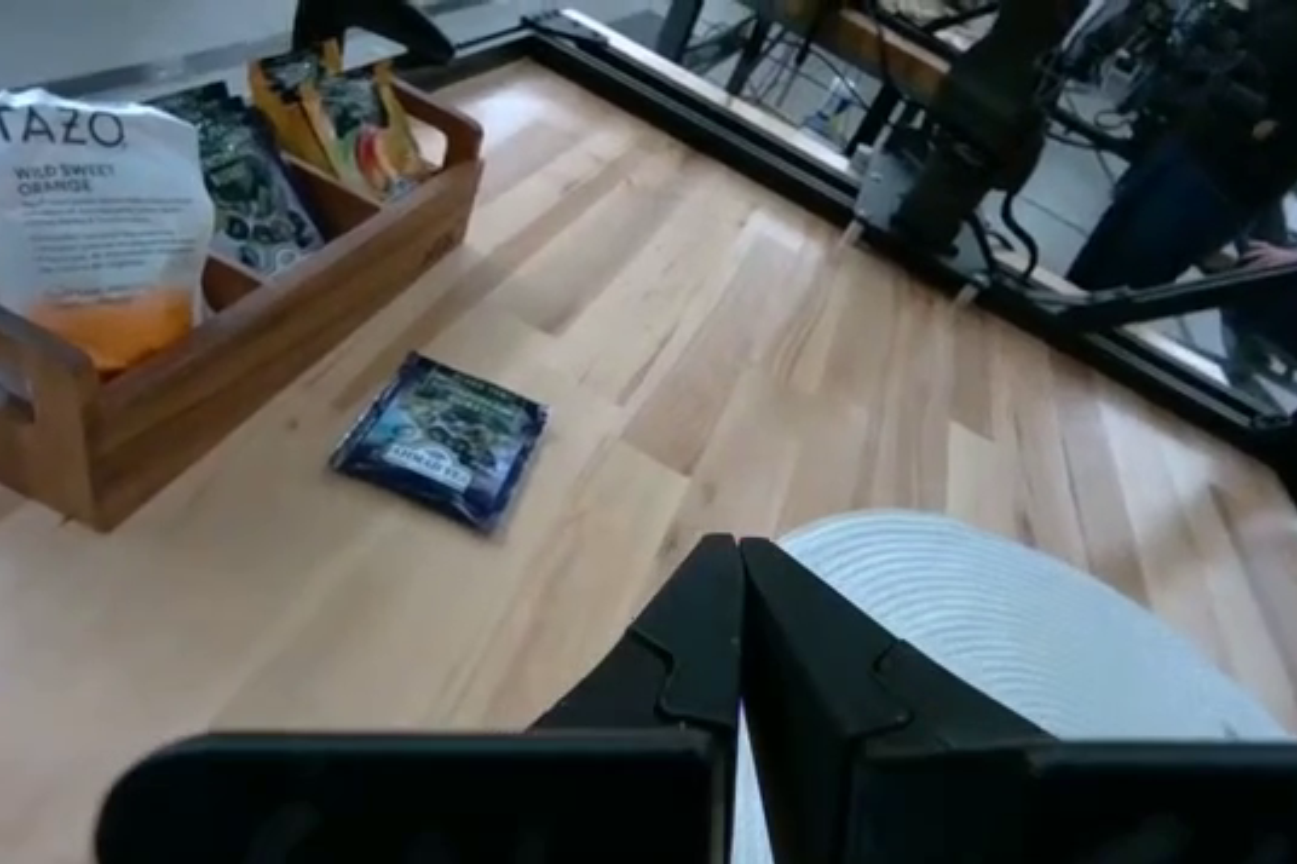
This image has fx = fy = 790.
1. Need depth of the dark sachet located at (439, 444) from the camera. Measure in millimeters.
306 millimetres
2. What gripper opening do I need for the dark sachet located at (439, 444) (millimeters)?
64 millimetres
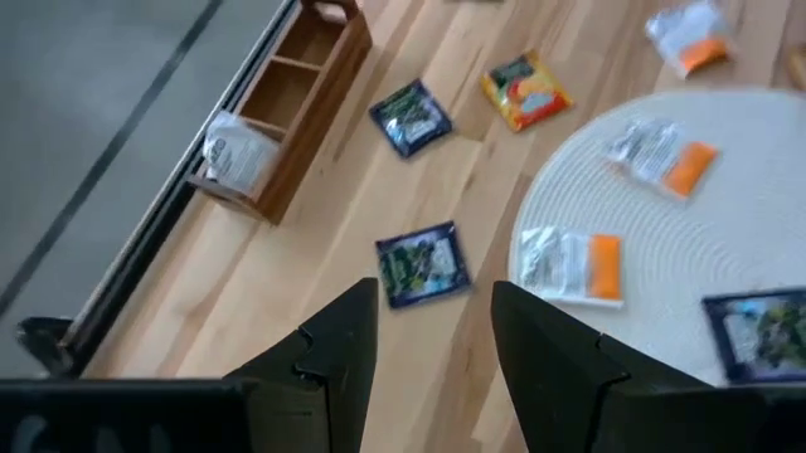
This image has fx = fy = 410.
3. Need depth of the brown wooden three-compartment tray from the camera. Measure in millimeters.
454 millimetres
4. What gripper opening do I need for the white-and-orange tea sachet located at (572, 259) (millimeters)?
76 millimetres
